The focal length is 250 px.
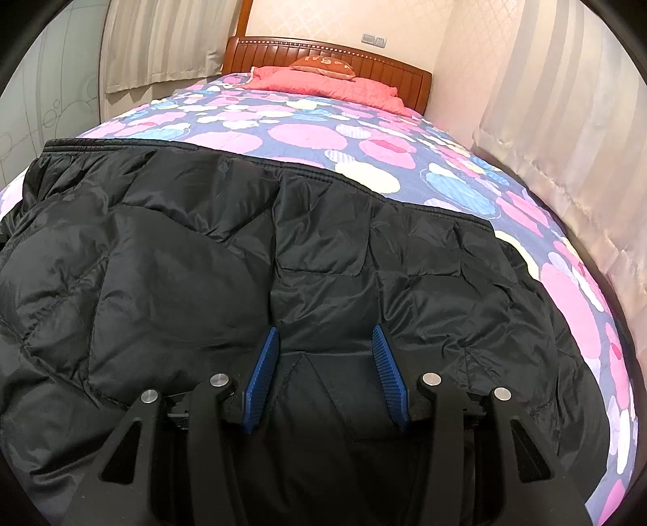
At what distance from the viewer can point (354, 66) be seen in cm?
123.1

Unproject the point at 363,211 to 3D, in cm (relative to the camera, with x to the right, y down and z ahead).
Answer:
(2.6, -4.2, 16.8)

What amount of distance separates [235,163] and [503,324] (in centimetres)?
21.7

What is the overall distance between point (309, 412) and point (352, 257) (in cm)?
8.7

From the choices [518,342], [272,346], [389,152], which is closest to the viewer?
[272,346]

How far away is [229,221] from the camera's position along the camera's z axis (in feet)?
0.441

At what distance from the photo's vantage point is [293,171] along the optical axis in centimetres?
17.6

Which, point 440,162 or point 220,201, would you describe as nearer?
point 220,201

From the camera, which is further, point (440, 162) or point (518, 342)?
point (440, 162)

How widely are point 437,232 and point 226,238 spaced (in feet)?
0.492

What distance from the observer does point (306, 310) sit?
0.383 ft

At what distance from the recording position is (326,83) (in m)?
1.013

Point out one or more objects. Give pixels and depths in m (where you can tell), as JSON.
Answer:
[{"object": "black jacket", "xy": [170, 259]}, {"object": "bedspread", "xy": [307, 137], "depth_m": 0.413}]

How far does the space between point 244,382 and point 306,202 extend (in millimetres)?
123

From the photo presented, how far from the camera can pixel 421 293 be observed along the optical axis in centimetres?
13.3

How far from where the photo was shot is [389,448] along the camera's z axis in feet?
0.258

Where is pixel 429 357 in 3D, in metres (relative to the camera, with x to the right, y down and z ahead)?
(0.053, 0.045, 0.116)

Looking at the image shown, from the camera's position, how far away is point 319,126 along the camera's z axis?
48.5cm
